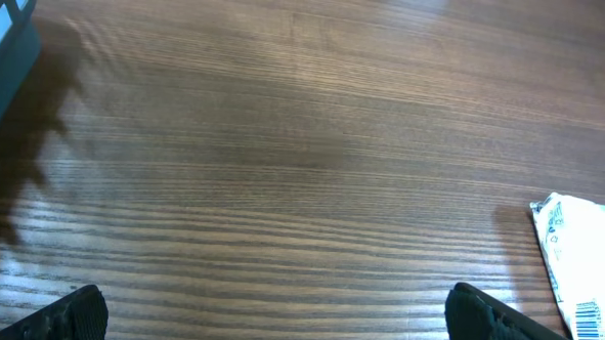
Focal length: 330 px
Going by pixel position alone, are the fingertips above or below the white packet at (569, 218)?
below
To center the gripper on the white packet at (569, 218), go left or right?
right
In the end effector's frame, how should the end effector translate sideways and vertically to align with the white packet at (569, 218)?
right: 21 centimeters, down: 6 centimeters
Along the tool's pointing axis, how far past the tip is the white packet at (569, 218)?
about 14 centimeters
